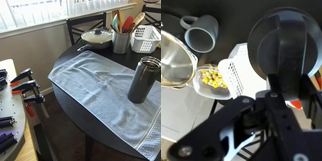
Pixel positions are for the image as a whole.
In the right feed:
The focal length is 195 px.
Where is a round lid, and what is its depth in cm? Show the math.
Location: (266, 46)
Endpoints: (263, 78), (309, 16)
Apparent size = √((309 − 263)² + (78 − 16)²) = 77 px
True size ≈ 6.6 cm
Depth = focal length × true size / apparent size = 195 × 6.6 / 77 = 16.7 cm
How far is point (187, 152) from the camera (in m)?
0.082
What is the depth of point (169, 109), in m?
1.503
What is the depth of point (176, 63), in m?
0.692
